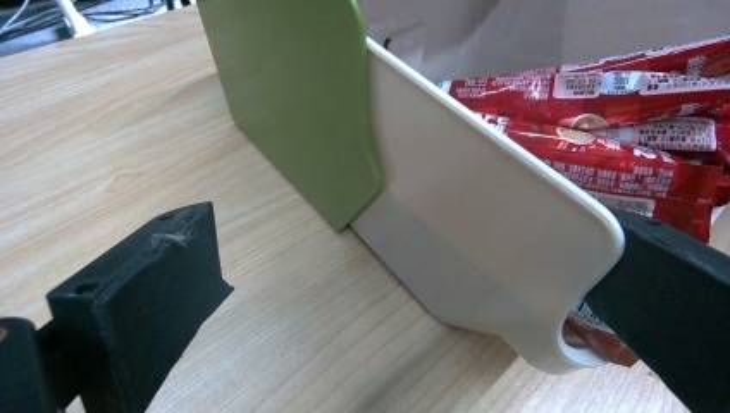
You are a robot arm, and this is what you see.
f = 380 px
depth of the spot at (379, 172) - 14.0 centimetres.
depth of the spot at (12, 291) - 17.9 centimetres.
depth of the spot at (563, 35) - 18.7 centimetres.
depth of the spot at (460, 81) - 15.2 centimetres.
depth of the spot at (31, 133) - 24.5 centimetres.
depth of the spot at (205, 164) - 23.3 centimetres.
